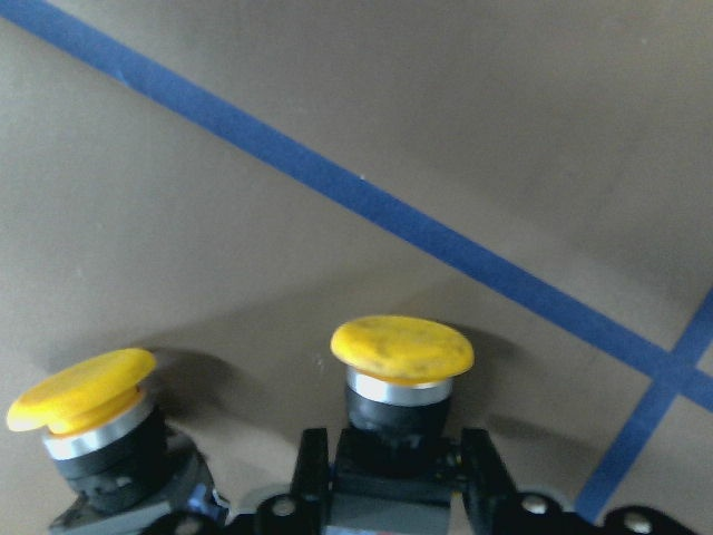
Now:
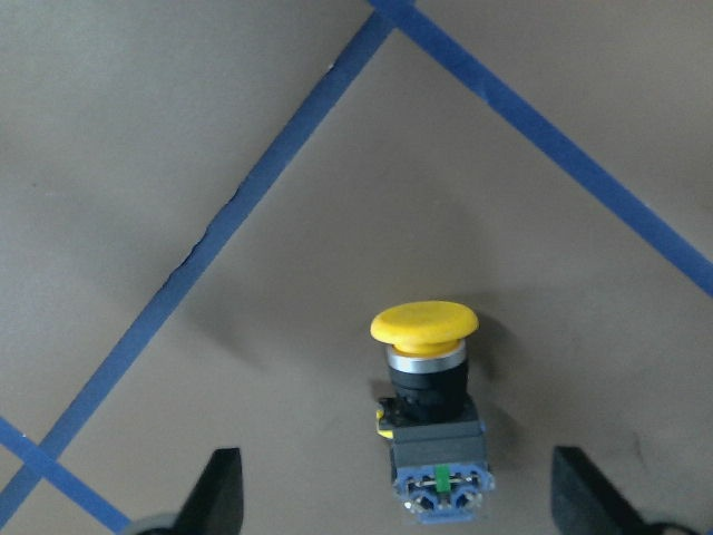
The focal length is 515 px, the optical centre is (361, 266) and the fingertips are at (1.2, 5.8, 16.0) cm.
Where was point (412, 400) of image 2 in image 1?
[91, 490]
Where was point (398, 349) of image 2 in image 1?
[52, 431]
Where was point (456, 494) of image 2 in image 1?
out of view
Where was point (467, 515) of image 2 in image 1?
out of view
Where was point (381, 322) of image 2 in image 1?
[18, 406]
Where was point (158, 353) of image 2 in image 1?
out of view
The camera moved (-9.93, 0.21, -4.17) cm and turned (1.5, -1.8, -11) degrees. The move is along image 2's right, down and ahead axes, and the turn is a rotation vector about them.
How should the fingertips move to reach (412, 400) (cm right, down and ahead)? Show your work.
Match in image 1: (91, 490)
Lens distortion: small
Corrected for the turn = (91, 490) rotated by (-1.5, 1.8, 11) degrees = (70, 448)
Shift in x = 70 - 412 = -342 px
Pixels from centre = 70 - 361 = -291 px
Depth = (focal length · move right - pixels from centre · move ahead) / shift = (515 · (-9.93) - (-291) · (-4.17)) / (-342) = (-5113.95 - 1213.47) / (-342) = -6327.42 / (-342) = 18.5 cm
Right of the camera = (x - centre x) · depth / focal length = (412 - 361) · 18.5 / 515 = 1.8 cm
Down from the camera = (y - centre y) · depth / focal length = (400 - 266) · 18.5 / 515 = 4.8 cm
From the fingertips = (right, down, depth) - fingertips = (1.8, 4.8, 18.5) - (1.2, 5.8, 16.0) = (0.6, -1.0, 2.5) cm
Between the fingers? no
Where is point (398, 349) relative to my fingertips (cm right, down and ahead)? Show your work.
Match in image 1: (52, 431)
Lens distortion: small
Corrected for the turn = (52, 431) rotated by (-1.5, 1.8, 11) degrees = (45, 383)
Shift in x = 45 - 398 = -353 px
Pixels from centre = 45 - 361 = -316 px
Depth = (focal length · move right - pixels from centre · move ahead) / shift = (515 · (-9.93) - (-316) · (-4.17)) / (-353) = (-5113.95 - 1317.72) / (-353) = -6431.67 / (-353) = 18.2 cm
Right of the camera = (x - centre x) · depth / focal length = (398 - 361) · 18.2 / 515 = 1.3 cm
Down from the camera = (y - centre y) · depth / focal length = (349 - 266) · 18.2 / 515 = 2.9 cm
From the fingertips = (right, down, depth) - fingertips = (1.3, 2.9, 18.2) - (1.2, 5.8, 16.0) = (0.1, -2.9, 2.2) cm
Between the fingers? no
